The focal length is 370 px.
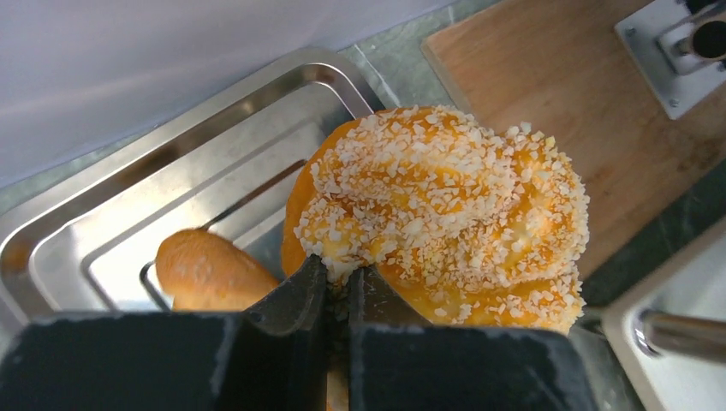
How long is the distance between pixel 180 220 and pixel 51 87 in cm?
9.2

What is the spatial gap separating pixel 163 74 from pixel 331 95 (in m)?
0.107

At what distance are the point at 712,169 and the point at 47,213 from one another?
1.711 feet

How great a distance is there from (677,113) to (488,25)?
0.644 ft

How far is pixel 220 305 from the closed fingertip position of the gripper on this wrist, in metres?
0.092

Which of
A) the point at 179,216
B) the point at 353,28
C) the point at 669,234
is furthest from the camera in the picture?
the point at 669,234

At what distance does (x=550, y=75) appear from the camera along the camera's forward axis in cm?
30.3

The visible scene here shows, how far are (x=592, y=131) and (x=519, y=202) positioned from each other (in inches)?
9.57

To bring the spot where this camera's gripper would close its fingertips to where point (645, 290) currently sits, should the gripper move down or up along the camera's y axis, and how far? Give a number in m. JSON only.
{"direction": "down", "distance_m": 0.036}

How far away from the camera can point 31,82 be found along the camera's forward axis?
171 mm

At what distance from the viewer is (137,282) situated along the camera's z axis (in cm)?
22.0

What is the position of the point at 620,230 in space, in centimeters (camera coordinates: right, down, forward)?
(21.1, 1.9, 29.9)

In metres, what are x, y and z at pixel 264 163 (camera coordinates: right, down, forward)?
(-0.065, -0.029, 0.248)

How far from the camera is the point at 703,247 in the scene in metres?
0.249

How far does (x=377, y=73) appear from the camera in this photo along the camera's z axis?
0.908 ft

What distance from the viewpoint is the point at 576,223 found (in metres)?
0.118

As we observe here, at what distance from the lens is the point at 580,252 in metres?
0.121

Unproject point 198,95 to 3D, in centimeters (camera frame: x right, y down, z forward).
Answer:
(-10.8, -7.4, 24.3)

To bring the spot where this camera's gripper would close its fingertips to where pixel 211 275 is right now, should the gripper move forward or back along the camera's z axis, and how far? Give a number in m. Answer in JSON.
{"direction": "forward", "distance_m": 0.052}

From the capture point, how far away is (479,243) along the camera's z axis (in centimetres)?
11.8

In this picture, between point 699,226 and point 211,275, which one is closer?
point 211,275

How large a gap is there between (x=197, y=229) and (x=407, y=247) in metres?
0.151

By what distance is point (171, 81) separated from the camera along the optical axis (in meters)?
0.225

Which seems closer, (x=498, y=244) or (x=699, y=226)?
(x=498, y=244)

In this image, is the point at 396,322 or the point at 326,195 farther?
the point at 326,195

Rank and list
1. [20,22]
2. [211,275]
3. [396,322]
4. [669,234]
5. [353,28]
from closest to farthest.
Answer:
[396,322] < [20,22] < [211,275] < [353,28] < [669,234]

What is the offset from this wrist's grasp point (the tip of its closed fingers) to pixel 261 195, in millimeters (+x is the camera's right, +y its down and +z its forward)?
(-60, -26, 95)
